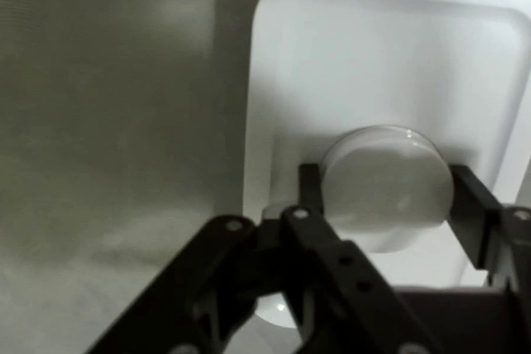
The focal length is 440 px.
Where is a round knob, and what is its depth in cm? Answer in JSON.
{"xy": [385, 194], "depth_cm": 16.5}
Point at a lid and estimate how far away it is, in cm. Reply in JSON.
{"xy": [397, 63], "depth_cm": 16.2}
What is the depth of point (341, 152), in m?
0.163
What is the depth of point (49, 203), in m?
0.229
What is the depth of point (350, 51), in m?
0.160
